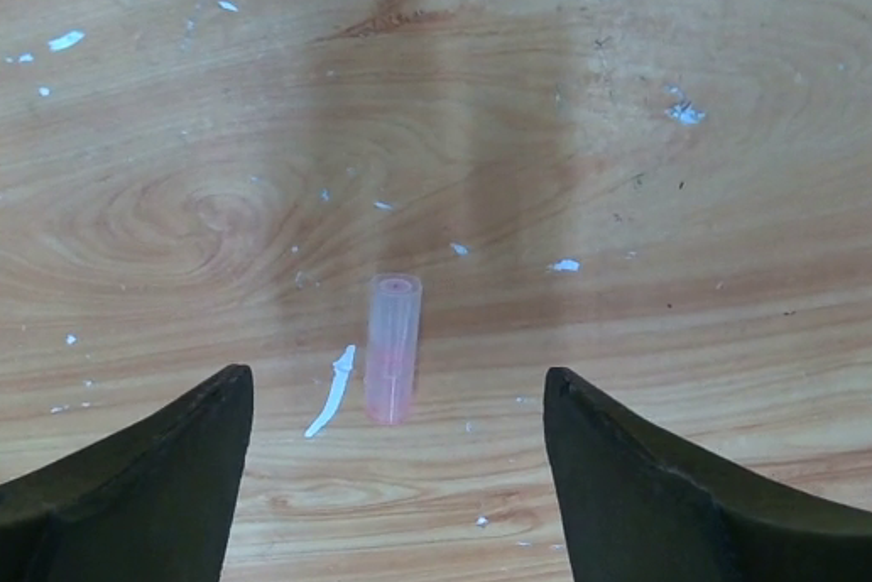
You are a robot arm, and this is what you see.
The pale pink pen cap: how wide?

0.5 in

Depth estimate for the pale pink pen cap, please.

6.6 in

